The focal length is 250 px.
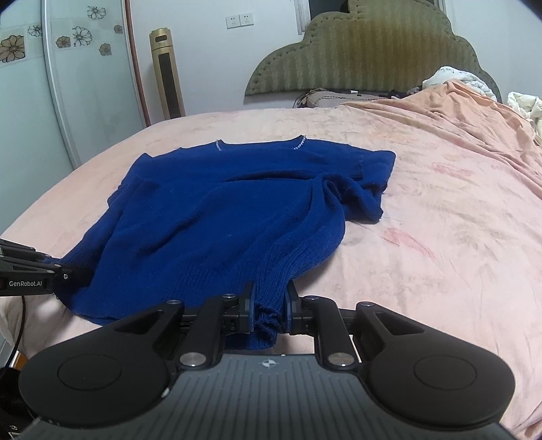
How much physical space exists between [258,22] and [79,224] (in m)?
1.54

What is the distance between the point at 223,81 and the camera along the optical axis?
1.40m

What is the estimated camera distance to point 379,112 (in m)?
0.62

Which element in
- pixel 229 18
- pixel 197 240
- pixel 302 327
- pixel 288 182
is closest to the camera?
pixel 302 327

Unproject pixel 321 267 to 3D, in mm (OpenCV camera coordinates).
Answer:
(46, 35, 210)

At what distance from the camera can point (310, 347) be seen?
0.14 meters

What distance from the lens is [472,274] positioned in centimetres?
16.8

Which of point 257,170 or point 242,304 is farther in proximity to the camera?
point 257,170

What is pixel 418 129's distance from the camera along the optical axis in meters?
0.50

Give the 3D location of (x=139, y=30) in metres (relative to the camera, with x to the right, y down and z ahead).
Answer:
(-0.875, -1.331, 1.131)

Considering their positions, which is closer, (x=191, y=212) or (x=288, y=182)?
(x=191, y=212)

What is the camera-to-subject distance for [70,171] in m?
0.89

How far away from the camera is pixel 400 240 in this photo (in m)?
0.22

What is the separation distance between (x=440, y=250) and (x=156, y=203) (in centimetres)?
32.0

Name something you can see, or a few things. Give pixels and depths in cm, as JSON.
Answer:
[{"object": "pink bedspread", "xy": [440, 210], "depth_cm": 24.8}, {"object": "gold tower fan", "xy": [167, 73], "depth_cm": 114.7}, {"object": "sweater", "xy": [220, 217], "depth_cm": 26.0}, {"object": "green padded headboard", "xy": [365, 54], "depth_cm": 121.4}]

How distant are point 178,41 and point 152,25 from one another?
0.25 meters

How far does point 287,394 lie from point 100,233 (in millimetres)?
268

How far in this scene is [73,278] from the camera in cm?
16.5
